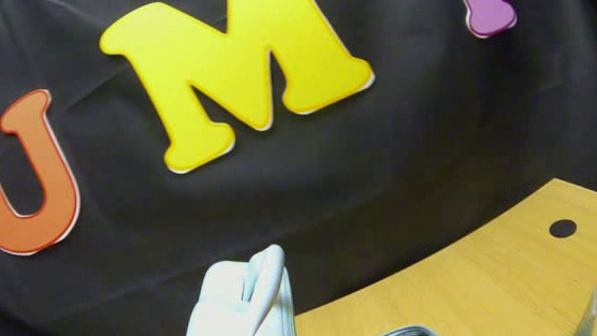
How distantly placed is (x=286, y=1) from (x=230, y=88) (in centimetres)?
17.4

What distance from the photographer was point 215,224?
1.591ft

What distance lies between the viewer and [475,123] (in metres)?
0.513

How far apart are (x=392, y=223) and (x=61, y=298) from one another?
23.63 inches

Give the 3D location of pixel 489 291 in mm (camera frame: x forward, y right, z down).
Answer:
(417, 292, 193)

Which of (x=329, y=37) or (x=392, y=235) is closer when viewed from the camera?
(x=329, y=37)

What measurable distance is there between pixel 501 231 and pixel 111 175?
26.29 inches

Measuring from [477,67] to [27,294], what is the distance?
93.1cm

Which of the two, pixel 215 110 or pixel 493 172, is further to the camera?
pixel 493 172

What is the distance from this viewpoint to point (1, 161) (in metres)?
0.424

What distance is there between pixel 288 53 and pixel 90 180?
0.367m

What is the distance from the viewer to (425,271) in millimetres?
529

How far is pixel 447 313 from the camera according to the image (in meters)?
0.415

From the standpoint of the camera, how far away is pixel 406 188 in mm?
515

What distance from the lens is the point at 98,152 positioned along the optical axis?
447 mm

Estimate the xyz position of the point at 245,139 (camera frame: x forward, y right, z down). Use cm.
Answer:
(46.7, -7.3, -4.6)

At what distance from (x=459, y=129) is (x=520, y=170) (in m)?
0.180

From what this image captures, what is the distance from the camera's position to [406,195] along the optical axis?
518 millimetres

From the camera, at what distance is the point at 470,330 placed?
1.197 ft

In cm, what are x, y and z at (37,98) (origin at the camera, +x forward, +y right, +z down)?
(42.3, -41.3, -14.2)

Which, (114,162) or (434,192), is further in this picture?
(434,192)
